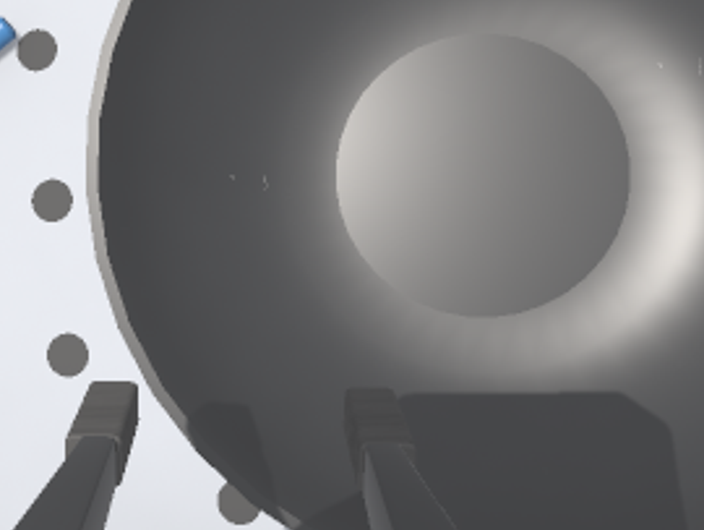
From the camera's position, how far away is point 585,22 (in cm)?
22.9

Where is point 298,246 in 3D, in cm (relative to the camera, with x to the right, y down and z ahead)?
(-1.5, -0.5, 23.0)

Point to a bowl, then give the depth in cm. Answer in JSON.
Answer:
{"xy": [525, 152], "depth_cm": 23.1}

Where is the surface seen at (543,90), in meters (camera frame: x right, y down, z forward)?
(0.052, -0.049, 0.231)

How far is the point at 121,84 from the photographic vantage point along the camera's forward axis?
0.191m

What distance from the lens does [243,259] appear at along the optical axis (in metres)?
0.222

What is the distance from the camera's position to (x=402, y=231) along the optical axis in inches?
9.09

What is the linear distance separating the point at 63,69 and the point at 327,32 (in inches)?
3.22

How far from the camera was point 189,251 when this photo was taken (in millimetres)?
212

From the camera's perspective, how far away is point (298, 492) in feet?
0.639

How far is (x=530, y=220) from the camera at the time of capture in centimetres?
23.1

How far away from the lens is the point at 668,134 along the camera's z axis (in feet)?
0.753
